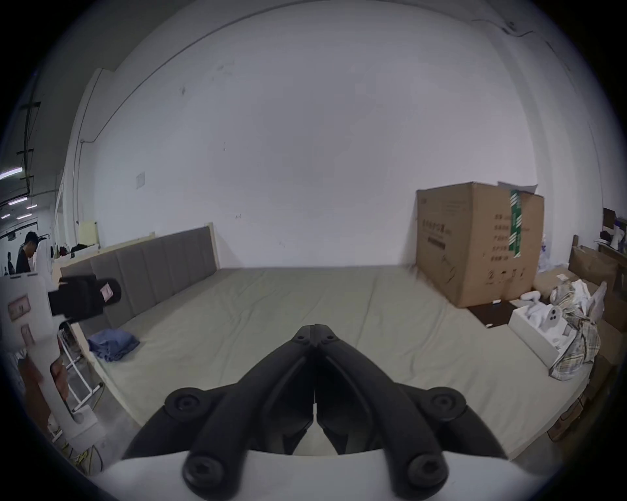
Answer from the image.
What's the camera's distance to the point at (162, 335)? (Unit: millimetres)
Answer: Approximately 520 mm
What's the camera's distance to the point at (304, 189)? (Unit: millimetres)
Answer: Approximately 1182 mm
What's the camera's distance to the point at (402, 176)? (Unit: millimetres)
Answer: Approximately 1055 mm
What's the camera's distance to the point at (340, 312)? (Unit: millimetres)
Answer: Approximately 689 mm
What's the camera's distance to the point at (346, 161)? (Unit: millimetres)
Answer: Approximately 1095 mm
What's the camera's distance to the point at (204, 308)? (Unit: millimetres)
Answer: Approximately 758 mm
